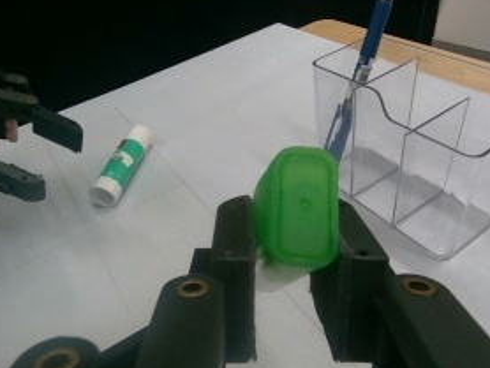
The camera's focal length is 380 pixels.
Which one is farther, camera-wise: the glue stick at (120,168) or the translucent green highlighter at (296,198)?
the glue stick
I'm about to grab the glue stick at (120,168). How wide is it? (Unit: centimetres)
2.5 cm
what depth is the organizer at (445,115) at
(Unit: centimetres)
23.3 cm
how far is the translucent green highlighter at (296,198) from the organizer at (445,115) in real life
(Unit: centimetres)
19.3 cm
